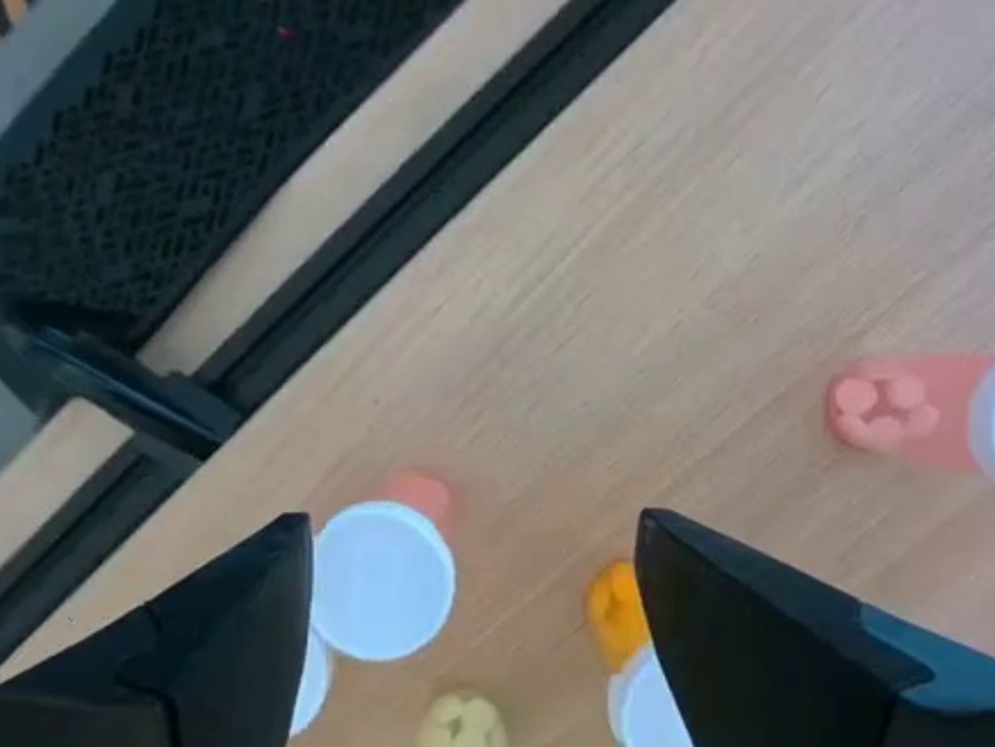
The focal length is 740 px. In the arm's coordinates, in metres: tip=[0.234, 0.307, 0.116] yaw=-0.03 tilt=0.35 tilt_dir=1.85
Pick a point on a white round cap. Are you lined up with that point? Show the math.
White round cap: pixel (650, 727)
Where the gripper would land: (480, 488)
Error right in the picture ≈ 0.028 m
Error up in the picture ≈ -0.032 m
Picture right, in the arm's axes = (cos(yaw), sin(yaw)) = (cos(-0.03), sin(-0.03)) = (1.000, -0.030)
Picture up, in the arm's axes = (-sin(yaw), cos(yaw)) = (0.030, 1.000)
Move = error right · picture right + error up · picture up = 0.028 · (1.000, -0.030) + (-0.032) · (0.030, 1.000) = (0.027, -0.033) m
New position = tip + move = (0.234, 0.307) + (0.027, -0.033) = (0.261, 0.274) m
Length of the move = √(0.027² + (-0.033)²) = 0.043 m
Lined up (within 0.02 m)? 0.043 ≥ 0.02, so no
